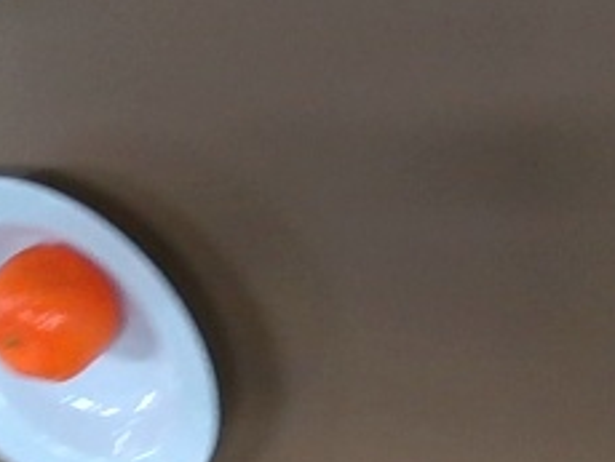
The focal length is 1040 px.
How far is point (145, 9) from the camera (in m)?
0.50
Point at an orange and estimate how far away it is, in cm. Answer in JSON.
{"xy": [49, 311], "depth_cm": 54.5}
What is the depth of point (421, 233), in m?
0.49
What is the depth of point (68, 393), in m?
0.64
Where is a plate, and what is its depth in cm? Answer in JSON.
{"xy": [121, 436], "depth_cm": 62.6}
